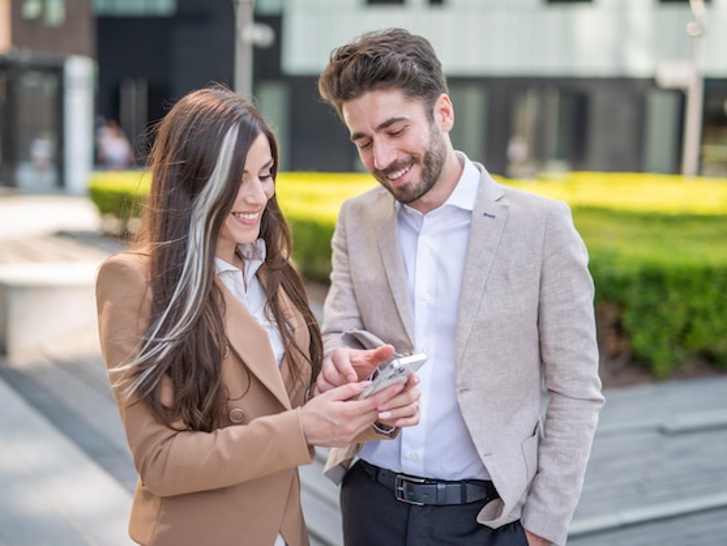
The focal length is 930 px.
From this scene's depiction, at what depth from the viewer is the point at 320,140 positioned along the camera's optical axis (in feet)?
99.2

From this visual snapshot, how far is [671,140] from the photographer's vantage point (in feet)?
92.3

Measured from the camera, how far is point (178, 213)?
2041 mm

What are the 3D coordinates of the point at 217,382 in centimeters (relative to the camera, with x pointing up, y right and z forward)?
(-23, -31, 199)

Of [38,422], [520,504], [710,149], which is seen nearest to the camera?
[520,504]

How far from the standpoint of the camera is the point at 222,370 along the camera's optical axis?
2.03 meters

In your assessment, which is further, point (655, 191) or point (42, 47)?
point (42, 47)

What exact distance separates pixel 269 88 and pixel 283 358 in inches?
1146

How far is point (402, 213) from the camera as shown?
2.54 metres

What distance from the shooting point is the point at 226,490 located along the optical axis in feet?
6.82

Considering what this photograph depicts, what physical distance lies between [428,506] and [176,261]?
914 mm

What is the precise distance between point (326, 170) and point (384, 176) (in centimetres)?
2824

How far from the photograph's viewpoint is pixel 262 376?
2.05 metres

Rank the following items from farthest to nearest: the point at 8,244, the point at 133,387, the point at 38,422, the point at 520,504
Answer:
the point at 8,244
the point at 38,422
the point at 520,504
the point at 133,387

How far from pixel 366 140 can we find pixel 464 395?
27.1 inches

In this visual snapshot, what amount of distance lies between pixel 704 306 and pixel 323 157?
939 inches

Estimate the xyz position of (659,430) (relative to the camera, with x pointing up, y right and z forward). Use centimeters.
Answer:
(-101, 191, 599)

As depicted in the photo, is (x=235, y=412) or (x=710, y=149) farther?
(x=710, y=149)

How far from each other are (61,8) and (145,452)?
36.4m

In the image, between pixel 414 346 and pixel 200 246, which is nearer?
pixel 200 246

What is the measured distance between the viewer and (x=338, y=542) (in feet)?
14.5

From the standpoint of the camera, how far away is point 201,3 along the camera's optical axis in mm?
30824

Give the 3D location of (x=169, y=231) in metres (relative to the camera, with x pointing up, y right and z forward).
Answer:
(0.09, -0.43, 2.04)
